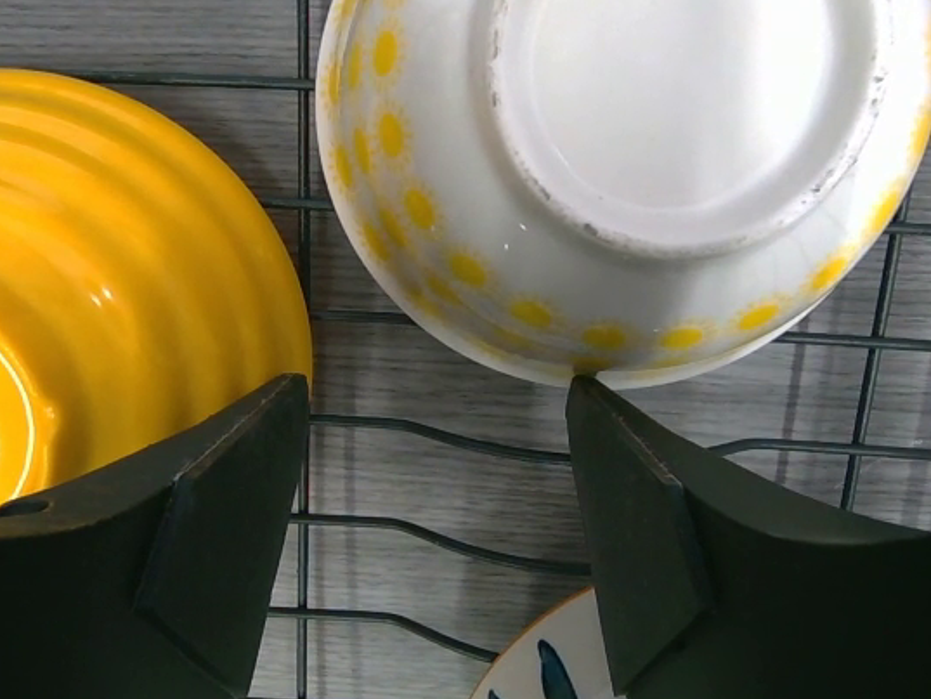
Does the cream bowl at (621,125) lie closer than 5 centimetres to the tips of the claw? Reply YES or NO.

NO

